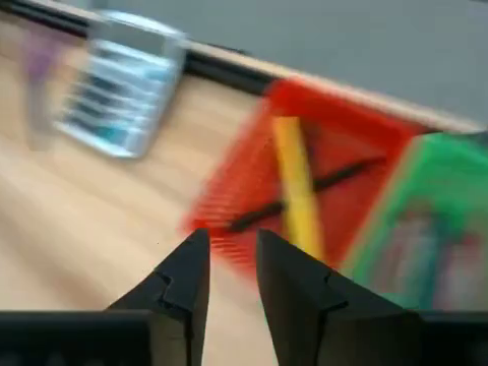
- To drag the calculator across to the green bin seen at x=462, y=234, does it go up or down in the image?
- down
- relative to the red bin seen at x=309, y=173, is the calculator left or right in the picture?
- left
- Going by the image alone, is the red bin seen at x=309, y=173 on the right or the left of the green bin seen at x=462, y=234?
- left
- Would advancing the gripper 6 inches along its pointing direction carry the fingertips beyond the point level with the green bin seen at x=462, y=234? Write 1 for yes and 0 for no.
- 1
